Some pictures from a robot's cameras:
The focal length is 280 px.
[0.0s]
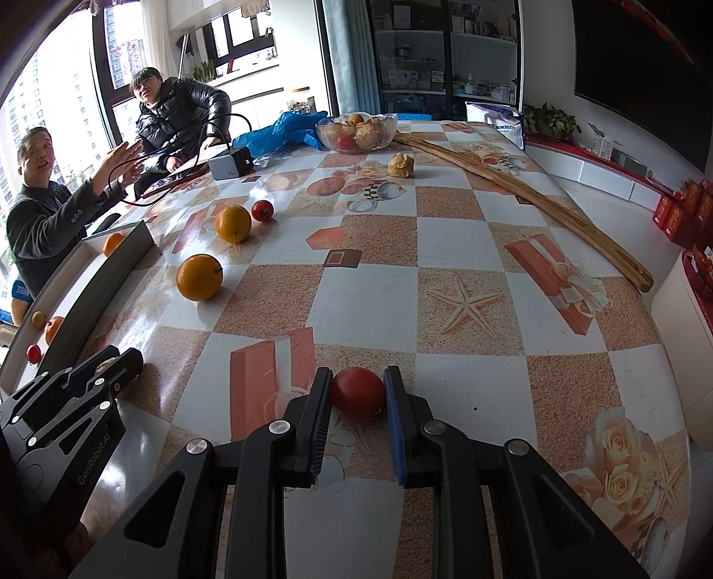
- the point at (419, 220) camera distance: 21.9 cm
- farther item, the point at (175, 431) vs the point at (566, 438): the point at (175, 431)
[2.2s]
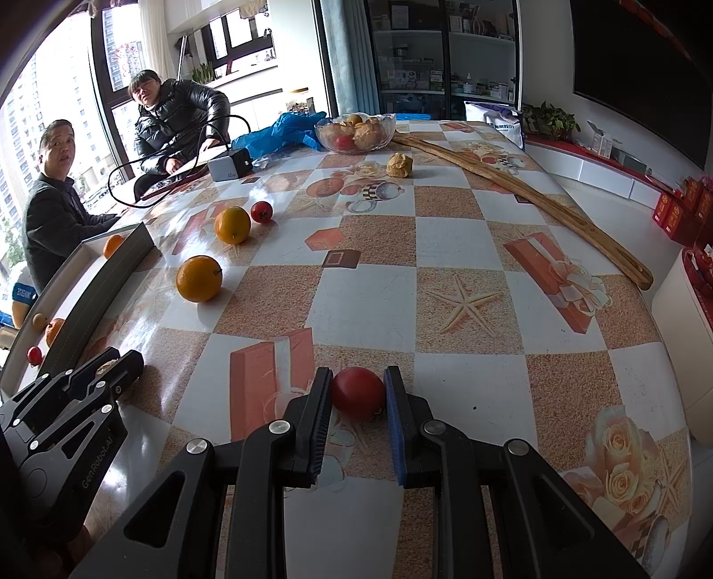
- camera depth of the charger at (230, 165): 34.4 cm
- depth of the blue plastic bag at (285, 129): 39.3 cm
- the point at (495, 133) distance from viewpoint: 40.2 cm
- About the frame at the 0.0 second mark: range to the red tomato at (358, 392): 10.3 cm
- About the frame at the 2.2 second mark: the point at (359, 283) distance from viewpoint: 17.6 cm
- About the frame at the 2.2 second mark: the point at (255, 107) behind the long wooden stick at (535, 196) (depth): 111.7 cm
